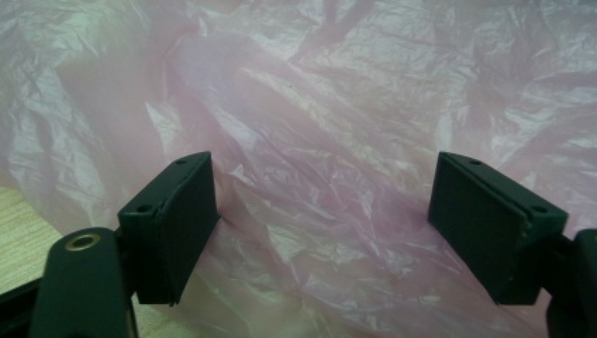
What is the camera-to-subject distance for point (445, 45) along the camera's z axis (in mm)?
150

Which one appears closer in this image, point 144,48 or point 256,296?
point 256,296

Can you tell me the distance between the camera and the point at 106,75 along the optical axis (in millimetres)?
124

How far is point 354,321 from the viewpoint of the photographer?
0.10 m

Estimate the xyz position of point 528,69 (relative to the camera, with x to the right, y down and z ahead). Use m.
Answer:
(0.109, -0.047, 0.143)

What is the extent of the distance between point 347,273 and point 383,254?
15 millimetres

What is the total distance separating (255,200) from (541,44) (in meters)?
0.16

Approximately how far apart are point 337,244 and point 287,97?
0.213 ft

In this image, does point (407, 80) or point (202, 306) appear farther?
point (407, 80)

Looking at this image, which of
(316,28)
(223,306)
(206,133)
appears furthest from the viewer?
(316,28)

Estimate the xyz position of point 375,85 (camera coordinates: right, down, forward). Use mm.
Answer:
(35, -39, 141)

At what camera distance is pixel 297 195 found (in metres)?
0.10

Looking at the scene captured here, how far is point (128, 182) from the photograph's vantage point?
0.323ft

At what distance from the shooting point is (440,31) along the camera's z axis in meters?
0.15

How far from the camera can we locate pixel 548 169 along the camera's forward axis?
0.12 meters

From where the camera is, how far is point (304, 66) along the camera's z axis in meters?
0.14

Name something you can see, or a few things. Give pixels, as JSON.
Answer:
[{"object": "wrinkled film", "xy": [317, 141]}]
